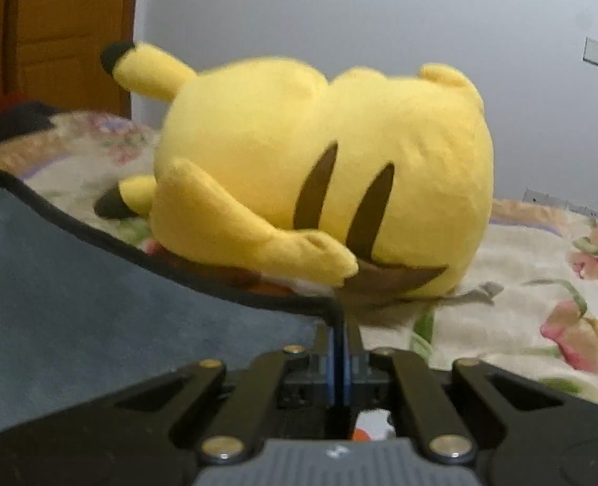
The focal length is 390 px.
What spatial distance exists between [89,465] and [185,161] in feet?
0.94

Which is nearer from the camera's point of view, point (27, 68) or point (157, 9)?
point (27, 68)

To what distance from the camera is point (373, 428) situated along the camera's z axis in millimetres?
234

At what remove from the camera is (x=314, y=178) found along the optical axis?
1.186ft

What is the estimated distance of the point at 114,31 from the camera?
1454mm

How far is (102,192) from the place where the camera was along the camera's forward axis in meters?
0.58

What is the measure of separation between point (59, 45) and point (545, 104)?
1.88 metres

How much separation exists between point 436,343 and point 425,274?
71 mm

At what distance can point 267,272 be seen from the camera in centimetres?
35.0

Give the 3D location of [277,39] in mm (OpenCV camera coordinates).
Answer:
(-99, -793, 1377)

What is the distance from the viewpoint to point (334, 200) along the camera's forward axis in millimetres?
354

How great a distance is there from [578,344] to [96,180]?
0.75 meters

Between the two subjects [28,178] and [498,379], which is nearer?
[498,379]

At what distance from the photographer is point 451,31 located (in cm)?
112.6

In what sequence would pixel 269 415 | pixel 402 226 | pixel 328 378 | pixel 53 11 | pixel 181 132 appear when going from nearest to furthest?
1. pixel 269 415
2. pixel 328 378
3. pixel 402 226
4. pixel 181 132
5. pixel 53 11

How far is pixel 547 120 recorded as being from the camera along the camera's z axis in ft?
3.66

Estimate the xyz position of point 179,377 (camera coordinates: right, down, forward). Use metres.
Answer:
(-0.028, 0.031, 0.083)

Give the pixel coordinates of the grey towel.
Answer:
(75,276)
